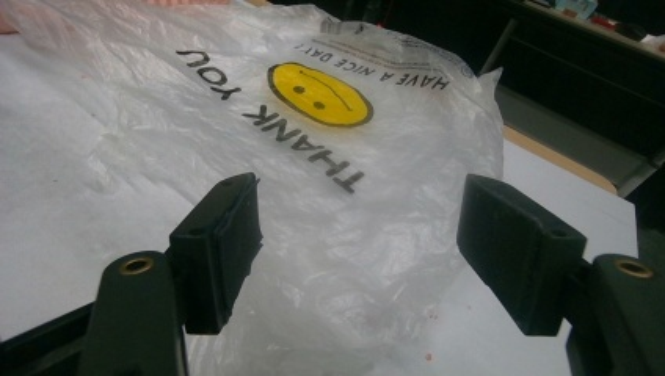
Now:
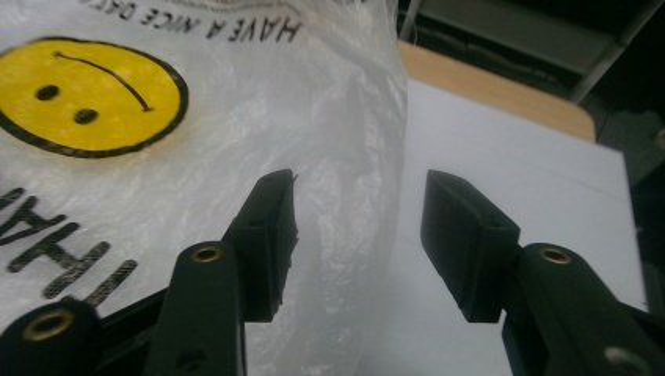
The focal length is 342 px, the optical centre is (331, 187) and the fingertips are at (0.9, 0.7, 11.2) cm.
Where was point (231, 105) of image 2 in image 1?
[400, 116]
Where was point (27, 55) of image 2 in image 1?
[287, 69]
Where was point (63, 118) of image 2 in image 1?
[309, 103]
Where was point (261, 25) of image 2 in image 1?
[422, 79]
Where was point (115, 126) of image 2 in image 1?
[334, 113]
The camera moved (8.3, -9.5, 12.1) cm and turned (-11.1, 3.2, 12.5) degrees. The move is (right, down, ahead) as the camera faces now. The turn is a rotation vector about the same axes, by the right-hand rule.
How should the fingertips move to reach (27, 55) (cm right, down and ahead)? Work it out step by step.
Same point in image 1: (287, 69)
Lens distortion: small
Without the rotation = (287, 69) rotated by (11.1, -3.2, -12.5) degrees = (228, 3)
Disparity in x = 228 - 27 = 201 px
Pixels from centre = 228 - 331 = -103 px
Depth = (focal length * move right - pixels from centre * move ahead) / disparity = (342 * 8.3 - (-103) * 12.1) / 201 = (2838.6 - (-1246.3)) / 201 = 4084.9 / 201 = 20.3 cm
Right of the camera: about -18.2 cm
Down from the camera: about -7.9 cm
Offset = (right, down, depth) - fingertips = (-18.2, -7.9, 20.3) - (0.9, 0.7, 11.2) = (-19.1, -8.6, 9.1) cm
Between the fingers? no
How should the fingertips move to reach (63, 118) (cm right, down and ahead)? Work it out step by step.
Same point in image 1: (309, 103)
Lens distortion: small
Without the rotation = (309, 103) rotated by (11.1, -3.2, -12.5) degrees = (261, 38)
Disparity in x = 261 - 63 = 198 px
Pixels from centre = 261 - 331 = -70 px
Depth = (focal length * move right - pixels from centre * move ahead) / disparity = (342 * 8.3 - (-70) * 12.1) / 198 = (2838.6 - (-847)) / 198 = 3685.6 / 198 = 18.6 cm
Right of the camera: about -14.8 cm
Down from the camera: about -3.8 cm
Offset = (right, down, depth) - fingertips = (-14.8, -3.8, 18.6) - (0.9, 0.7, 11.2) = (-15.7, -4.5, 7.4) cm
Between the fingers? no
